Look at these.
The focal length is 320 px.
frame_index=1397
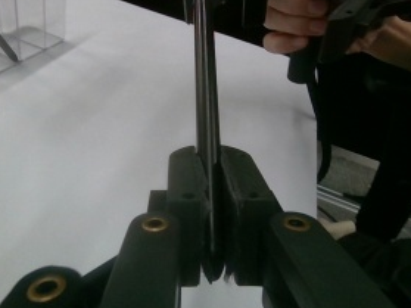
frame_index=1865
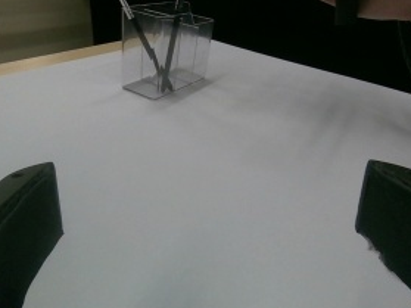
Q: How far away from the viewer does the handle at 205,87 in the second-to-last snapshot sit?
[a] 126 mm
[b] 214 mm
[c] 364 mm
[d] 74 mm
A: [a] 126 mm
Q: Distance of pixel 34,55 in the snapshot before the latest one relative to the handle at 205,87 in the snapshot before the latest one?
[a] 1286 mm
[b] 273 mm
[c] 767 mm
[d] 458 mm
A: [b] 273 mm
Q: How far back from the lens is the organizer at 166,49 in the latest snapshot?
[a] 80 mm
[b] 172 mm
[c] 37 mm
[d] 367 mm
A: [d] 367 mm
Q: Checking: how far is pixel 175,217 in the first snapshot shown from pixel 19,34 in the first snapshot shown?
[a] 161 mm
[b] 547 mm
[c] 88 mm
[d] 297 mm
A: [d] 297 mm
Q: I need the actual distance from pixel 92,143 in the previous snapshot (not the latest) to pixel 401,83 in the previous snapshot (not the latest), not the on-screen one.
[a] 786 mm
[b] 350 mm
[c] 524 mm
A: [b] 350 mm
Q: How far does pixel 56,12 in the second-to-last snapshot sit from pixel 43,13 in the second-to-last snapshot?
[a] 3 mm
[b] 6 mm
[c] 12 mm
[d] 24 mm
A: [d] 24 mm
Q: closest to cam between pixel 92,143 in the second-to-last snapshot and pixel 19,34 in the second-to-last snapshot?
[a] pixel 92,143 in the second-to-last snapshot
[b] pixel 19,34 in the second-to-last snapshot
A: [a] pixel 92,143 in the second-to-last snapshot
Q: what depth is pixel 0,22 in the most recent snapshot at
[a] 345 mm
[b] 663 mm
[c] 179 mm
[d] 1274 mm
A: [d] 1274 mm
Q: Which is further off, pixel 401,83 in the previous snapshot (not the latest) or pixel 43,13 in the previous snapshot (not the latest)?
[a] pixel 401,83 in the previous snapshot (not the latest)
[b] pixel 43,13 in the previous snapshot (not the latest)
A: [a] pixel 401,83 in the previous snapshot (not the latest)
